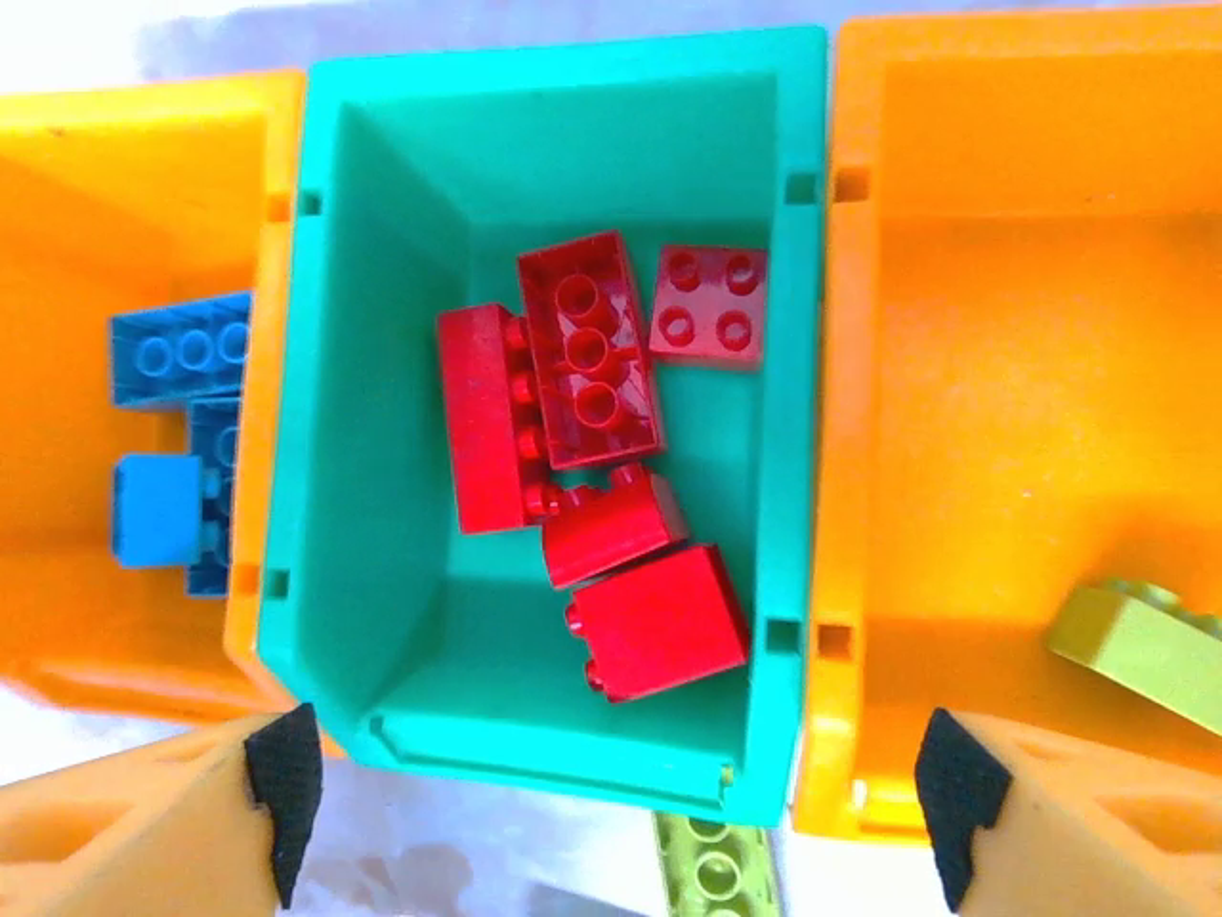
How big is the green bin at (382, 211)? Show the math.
Physical size ≈ 18.2 cm
Edges: (528, 788), (558, 47)
Apparent size = √((558 − 528)² + (788 − 47)²) = 742 px
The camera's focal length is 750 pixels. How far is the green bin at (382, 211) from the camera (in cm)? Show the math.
Depth = focal length × physical size ÷ apparent size = 750 × 18.2 ÷ 742 = 18.4 cm
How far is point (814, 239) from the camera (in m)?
0.148
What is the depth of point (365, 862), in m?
0.248
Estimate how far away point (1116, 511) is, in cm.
20.1
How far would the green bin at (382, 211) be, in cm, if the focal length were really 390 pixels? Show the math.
Depth = focal length × physical size ÷ apparent size = 390 × 18.2 ÷ 742 = 9.6 cm
